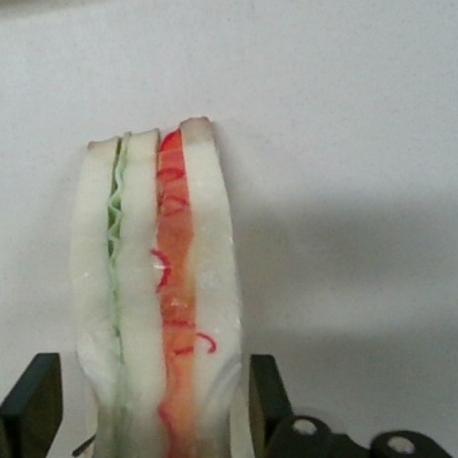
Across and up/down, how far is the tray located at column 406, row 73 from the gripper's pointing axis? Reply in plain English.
To line the gripper up with the tray located at column 406, row 73 in its own frame, it should move 0.090m to the right and 0.096m up.
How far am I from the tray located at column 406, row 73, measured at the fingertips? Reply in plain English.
From the fingertips, the distance to the tray located at column 406, row 73 comes to 0.139m.
